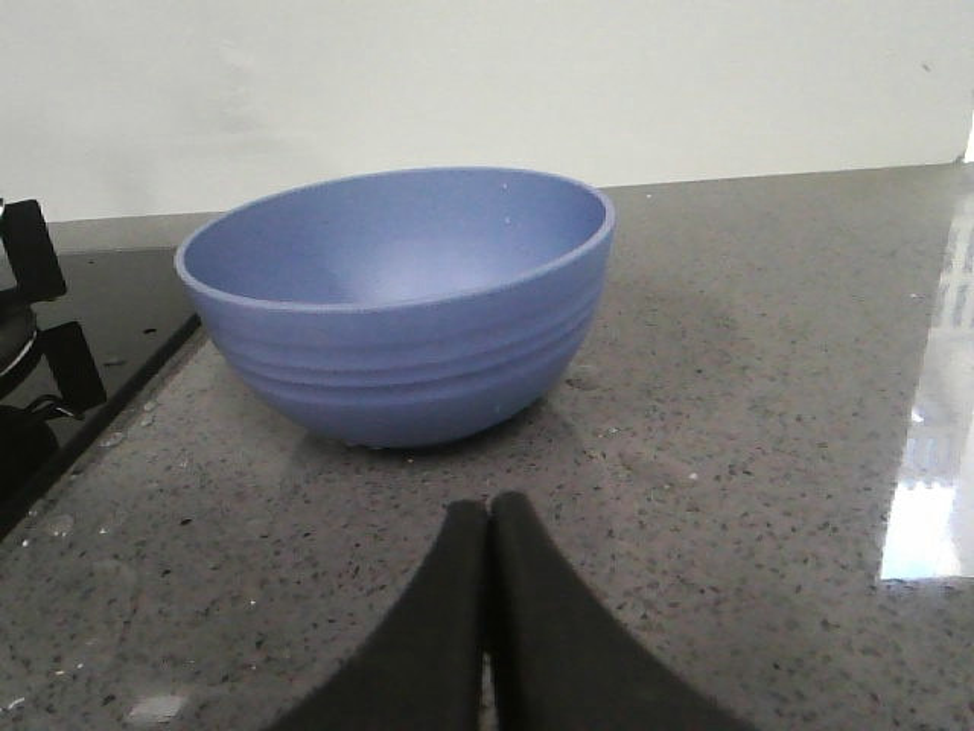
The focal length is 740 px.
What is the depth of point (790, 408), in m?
0.270
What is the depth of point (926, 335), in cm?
31.2
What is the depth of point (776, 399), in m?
0.276
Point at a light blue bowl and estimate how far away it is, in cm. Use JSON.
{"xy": [401, 308], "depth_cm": 19.7}
